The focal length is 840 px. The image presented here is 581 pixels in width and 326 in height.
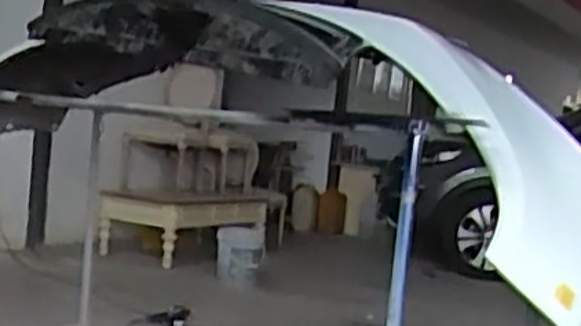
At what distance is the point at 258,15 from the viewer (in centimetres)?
168.8

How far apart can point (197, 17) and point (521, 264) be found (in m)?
0.849

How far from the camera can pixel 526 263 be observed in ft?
4.305

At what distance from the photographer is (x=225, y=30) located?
1732 millimetres

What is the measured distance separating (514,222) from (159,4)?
2.862 ft

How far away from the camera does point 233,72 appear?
1.731m

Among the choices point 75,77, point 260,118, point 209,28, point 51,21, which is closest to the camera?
point 260,118

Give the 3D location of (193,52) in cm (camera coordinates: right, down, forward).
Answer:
(-20.2, -22.8, 173.7)

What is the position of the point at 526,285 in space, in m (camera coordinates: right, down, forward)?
(0.361, 0.188, 1.287)

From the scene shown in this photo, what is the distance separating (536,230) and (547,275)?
0.087 meters

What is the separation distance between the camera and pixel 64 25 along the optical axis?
75.74 inches

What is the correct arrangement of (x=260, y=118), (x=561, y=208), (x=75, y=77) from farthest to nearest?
(x=75, y=77) → (x=260, y=118) → (x=561, y=208)

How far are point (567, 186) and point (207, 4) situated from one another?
80.7 cm

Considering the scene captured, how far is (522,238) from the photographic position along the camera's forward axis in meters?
1.339

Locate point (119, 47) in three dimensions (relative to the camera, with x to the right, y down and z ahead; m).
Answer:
(-0.366, -0.247, 1.784)

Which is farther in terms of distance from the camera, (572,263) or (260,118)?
(260,118)

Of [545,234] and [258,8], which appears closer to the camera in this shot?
[545,234]

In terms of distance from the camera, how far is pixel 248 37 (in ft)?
5.628

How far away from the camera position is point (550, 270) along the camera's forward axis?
1.331 meters

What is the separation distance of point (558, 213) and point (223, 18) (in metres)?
0.763

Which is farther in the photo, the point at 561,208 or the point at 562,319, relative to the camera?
the point at 561,208

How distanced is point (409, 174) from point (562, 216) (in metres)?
0.275

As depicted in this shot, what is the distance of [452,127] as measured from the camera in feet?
4.628
